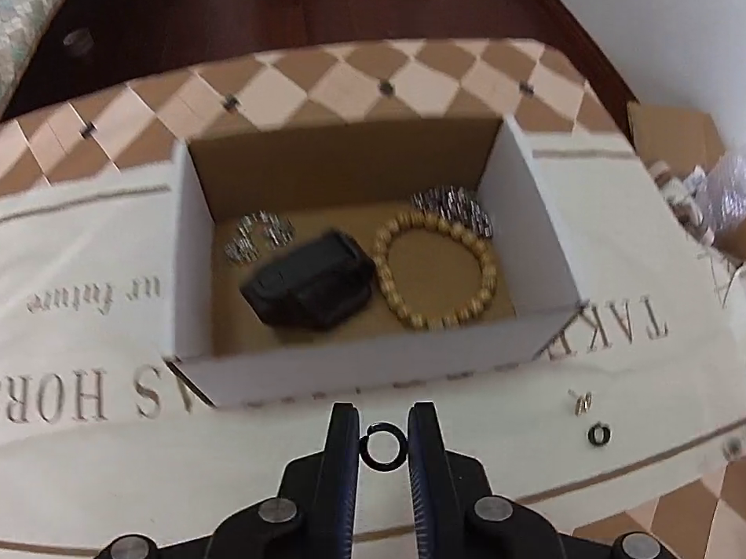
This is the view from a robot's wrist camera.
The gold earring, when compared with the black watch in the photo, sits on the right.
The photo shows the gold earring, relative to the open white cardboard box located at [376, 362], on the right.
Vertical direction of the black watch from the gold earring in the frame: up
